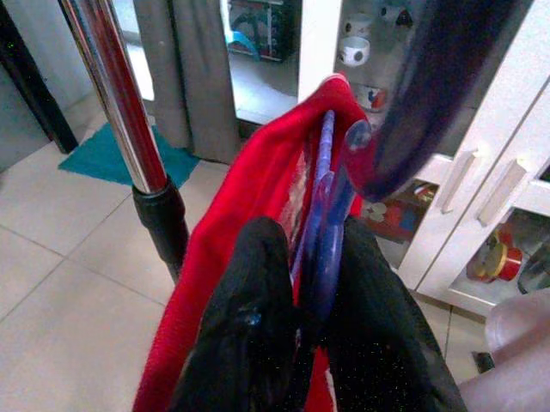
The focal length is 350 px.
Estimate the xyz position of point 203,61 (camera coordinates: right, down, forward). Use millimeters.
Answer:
(-197, -377, 923)

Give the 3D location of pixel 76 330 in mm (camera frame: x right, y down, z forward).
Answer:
(-518, 337, 875)

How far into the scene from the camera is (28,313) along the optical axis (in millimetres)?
907

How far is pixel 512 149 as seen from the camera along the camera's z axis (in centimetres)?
53.8

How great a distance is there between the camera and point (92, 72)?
0.530ft

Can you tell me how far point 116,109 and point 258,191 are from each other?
9.2cm

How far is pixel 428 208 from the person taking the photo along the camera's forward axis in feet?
2.263

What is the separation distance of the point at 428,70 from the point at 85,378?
99.7cm

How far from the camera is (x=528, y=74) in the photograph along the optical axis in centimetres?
46.7

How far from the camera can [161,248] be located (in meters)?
0.255

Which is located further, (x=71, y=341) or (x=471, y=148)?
(x=71, y=341)

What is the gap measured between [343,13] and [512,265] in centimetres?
64.2

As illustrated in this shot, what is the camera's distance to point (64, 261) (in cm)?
100.4

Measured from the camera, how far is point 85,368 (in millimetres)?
818

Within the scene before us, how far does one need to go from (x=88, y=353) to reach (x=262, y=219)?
966 mm

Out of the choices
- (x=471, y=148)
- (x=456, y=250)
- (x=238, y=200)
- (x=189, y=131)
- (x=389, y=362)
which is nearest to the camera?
(x=389, y=362)

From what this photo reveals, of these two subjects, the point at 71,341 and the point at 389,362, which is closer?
the point at 389,362

